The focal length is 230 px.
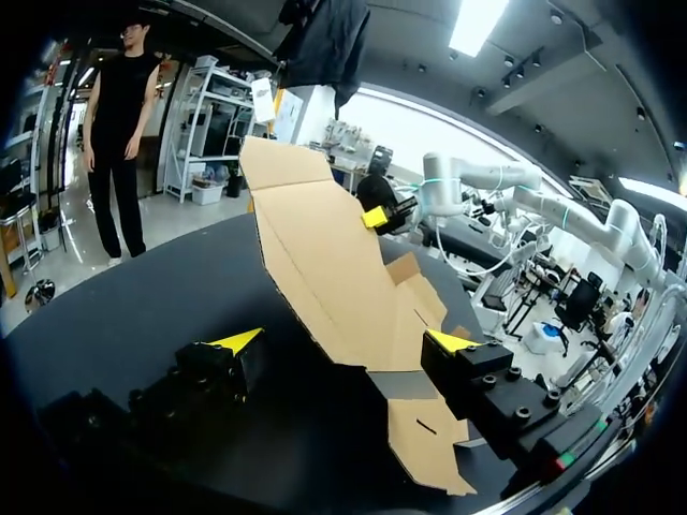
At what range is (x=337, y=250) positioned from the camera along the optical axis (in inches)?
8.52

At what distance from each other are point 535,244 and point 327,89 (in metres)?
5.126

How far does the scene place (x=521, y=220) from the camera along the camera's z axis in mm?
1186

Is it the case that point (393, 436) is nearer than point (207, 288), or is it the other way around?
point (393, 436)

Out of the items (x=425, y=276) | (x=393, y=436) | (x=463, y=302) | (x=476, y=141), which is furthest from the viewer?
(x=476, y=141)

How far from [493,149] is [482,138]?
0.343 m

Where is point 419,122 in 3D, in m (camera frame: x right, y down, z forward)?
(1.574, -2.754, 4.096)

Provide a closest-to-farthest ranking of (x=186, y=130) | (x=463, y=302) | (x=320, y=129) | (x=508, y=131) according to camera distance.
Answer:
1. (x=463, y=302)
2. (x=186, y=130)
3. (x=508, y=131)
4. (x=320, y=129)

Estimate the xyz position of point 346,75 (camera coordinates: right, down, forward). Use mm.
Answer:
(4, -783, 785)

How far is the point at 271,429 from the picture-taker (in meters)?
0.158

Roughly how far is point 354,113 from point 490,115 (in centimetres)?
296.4

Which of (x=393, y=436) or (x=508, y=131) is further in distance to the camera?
(x=508, y=131)

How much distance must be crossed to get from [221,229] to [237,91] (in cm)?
319.1

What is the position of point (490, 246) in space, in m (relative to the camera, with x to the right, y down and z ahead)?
(1.130, -0.044, 1.517)

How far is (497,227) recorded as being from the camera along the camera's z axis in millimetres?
3551

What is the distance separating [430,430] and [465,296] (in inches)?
17.64

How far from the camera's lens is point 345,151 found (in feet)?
15.138

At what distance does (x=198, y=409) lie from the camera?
0.148 ft

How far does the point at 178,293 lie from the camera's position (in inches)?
10.42

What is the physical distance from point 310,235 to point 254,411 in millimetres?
182

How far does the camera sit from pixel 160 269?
28.7cm

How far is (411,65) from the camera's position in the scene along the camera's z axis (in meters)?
3.148

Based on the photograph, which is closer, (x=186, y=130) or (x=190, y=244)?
(x=190, y=244)
